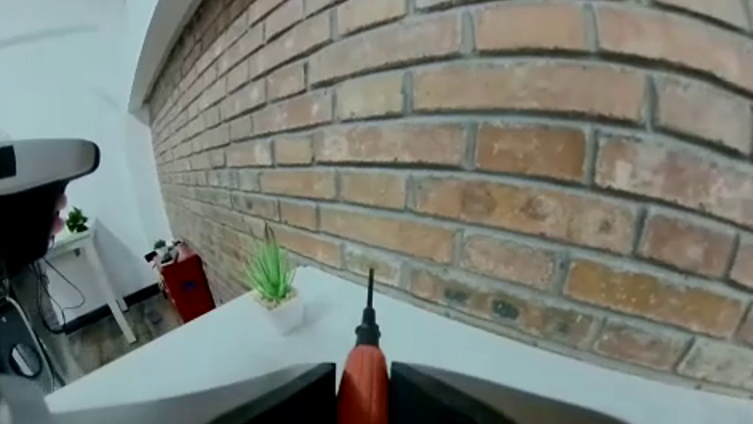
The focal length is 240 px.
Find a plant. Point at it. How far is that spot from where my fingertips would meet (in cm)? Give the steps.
Where the fingertips would meet: pixel (347, 357), depth ≈ 10.7 cm
Plant: pixel (269, 272), depth ≈ 26.9 cm
Ahead = object depth - fingertip depth = 26.9 - 10.7 = 16.2 cm
Right of the fingertips ≈ -10.1 cm
Down from the fingertips ≈ -1.9 cm
Total distance = √(ahead² + right² + down²) = √(16.2² + (-10.1)² + (-1.9)²) = 19.2 cm
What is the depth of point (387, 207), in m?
0.315
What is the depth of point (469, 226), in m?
0.255
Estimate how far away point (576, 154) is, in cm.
16.7
